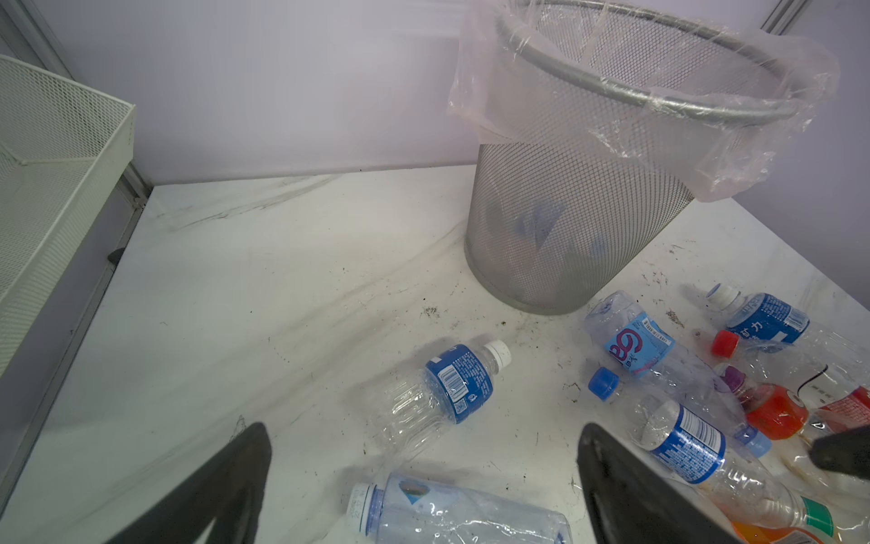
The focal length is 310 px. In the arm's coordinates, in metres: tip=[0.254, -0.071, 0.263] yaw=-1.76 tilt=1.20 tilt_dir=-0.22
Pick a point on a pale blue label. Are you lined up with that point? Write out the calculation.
Pale blue label: pixel (637, 345)
Where the gripper would land if lowered vertically: (403, 518)
Offset right in the image: about 0.262 m
Offset up in the image: about 0.146 m
Image right, in the arm's axes = (cos(yaw), sin(yaw)) = (cos(-1.76), sin(-1.76)) = (-0.188, -0.982)
Image up, in the arm's axes = (-sin(yaw), cos(yaw)) = (0.982, -0.188)
Move = offset right * image right + offset up * image up = 0.262 * (-0.188, -0.982) + 0.146 * (0.982, -0.188) = (0.094, -0.285) m
Goal = tip + move = (0.254, -0.071) + (0.094, -0.285) = (0.348, -0.356) m
Length of the move = sqrt(0.094^2 + (-0.285)^2) = 0.300 m
Lined up (within 0.02 m)? 0.300 >= 0.02, so no
